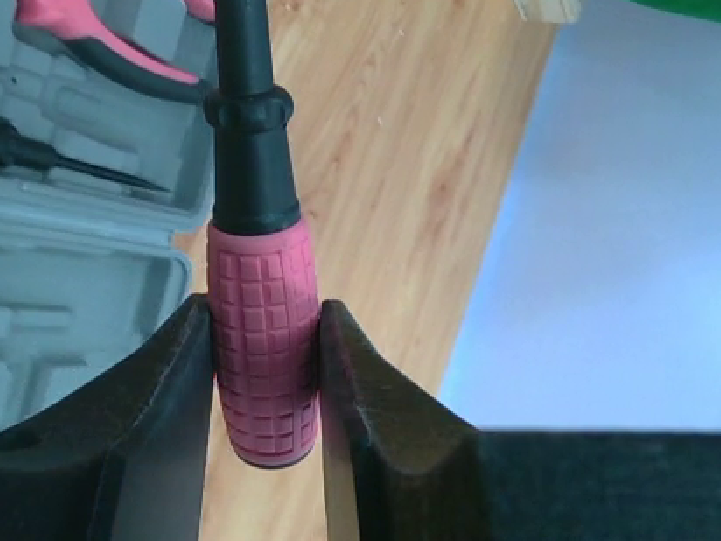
> For the spot at (335,282) and the spot at (156,293), whose distance to the camera is larger?
the spot at (335,282)
> Estimate the true distance between the spot at (300,261) and the spot at (156,293). Roughly is fine.
21 centimetres
> Report the depth value at the spot at (300,261). Roughly is fine.
13 centimetres
> Could you check which is nearer to the camera, the spot at (305,484) or the spot at (186,274)?
the spot at (186,274)
> Is the spot at (532,231) nearer to the point the photo was taken from than the spot at (314,44)? Yes or no?
no
